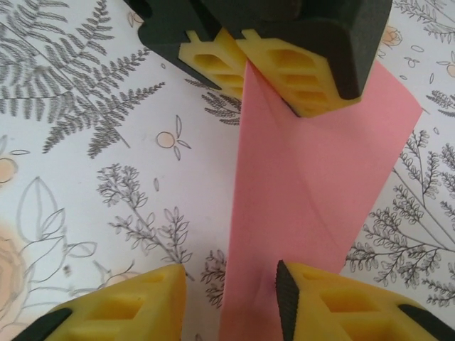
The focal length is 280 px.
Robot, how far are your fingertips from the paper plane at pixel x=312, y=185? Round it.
About 5 centimeters.
